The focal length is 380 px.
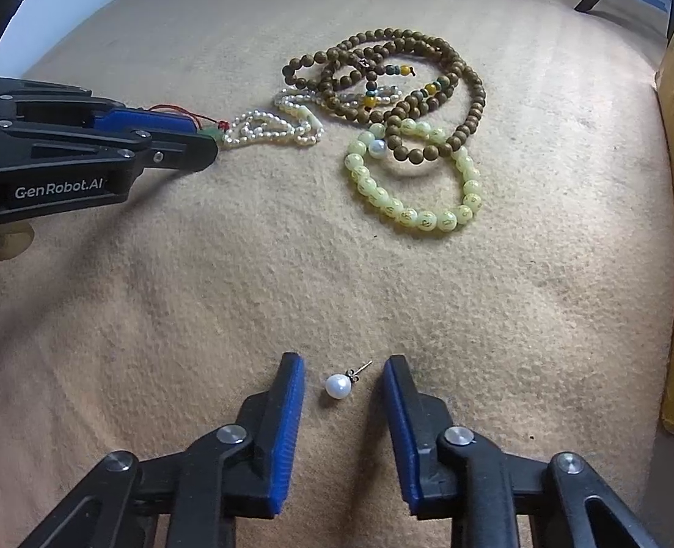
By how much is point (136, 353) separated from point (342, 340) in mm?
85

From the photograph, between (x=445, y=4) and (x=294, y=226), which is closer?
(x=294, y=226)

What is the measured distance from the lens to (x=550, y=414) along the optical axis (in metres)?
0.109

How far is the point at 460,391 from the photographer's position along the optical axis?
0.117 m

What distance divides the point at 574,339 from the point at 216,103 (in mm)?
218

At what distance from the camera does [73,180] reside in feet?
0.308

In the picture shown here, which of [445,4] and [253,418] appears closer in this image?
[253,418]

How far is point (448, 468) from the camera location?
72 mm

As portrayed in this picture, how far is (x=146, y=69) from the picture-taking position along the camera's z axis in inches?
9.21

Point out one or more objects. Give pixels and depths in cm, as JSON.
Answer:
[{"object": "pearl earring", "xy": [338, 383], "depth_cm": 11.9}]

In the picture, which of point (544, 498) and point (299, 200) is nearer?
point (544, 498)

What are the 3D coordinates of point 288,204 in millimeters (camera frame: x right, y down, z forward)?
(-21, -30, 158)

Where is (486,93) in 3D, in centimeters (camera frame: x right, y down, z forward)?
(8.2, -9.9, 17.9)

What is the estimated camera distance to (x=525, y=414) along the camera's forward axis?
4.34 inches

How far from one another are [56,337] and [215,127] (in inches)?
5.48

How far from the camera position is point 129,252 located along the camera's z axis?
6.27 inches

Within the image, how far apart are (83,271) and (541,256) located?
21.1 centimetres

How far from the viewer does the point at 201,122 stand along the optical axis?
0.192 meters
